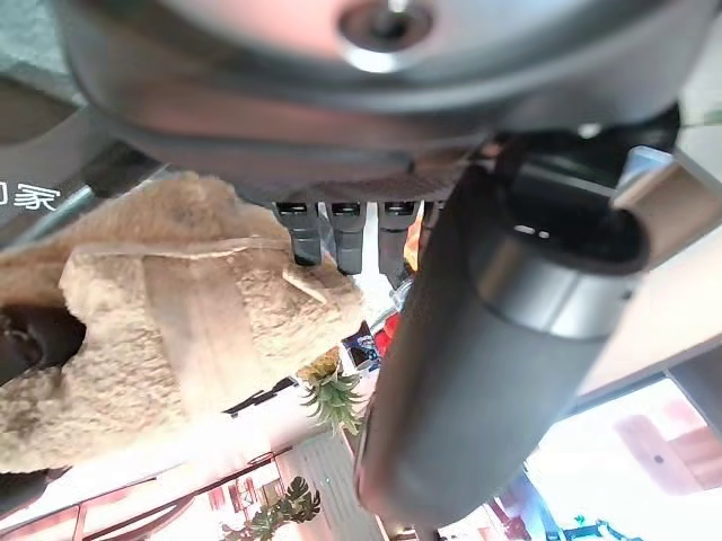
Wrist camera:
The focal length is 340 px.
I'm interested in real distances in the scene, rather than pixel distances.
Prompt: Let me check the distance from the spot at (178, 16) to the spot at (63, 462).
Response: about 176 mm

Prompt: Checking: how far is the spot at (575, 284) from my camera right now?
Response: about 47 mm

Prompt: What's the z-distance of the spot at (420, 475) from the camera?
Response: about 73 mm

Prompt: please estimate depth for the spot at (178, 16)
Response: about 40 mm

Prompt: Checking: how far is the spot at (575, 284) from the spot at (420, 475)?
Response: about 51 mm

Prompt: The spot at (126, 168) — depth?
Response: about 274 mm

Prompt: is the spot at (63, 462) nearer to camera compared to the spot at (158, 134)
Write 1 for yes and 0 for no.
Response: 0

